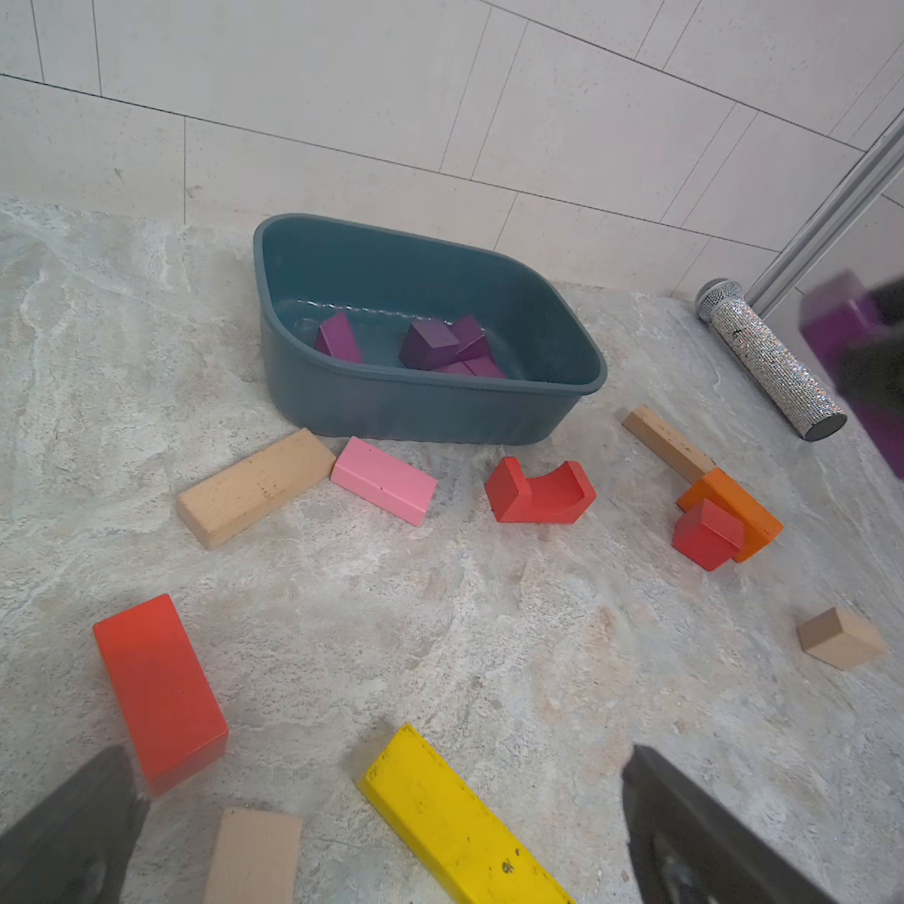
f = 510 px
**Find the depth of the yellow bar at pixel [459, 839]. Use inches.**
7.9 inches, roughly.

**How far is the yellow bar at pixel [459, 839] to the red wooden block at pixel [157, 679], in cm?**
13.3 centimetres

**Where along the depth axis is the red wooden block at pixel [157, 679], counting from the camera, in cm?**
Maybe 19.8 centimetres.

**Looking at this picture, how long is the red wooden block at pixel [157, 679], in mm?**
About 66 millimetres.

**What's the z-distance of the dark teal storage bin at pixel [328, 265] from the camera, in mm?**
419 millimetres, roughly.

